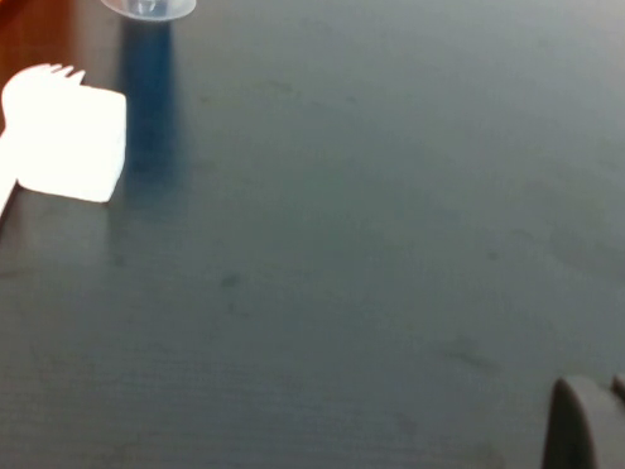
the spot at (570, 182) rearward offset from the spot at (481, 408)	11 centimeters
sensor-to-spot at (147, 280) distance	27 centimeters
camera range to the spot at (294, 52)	41 centimeters
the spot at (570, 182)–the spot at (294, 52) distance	16 centimeters
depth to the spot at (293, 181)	33 centimeters
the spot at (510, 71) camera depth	44 centimeters
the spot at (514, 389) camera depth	26 centimeters
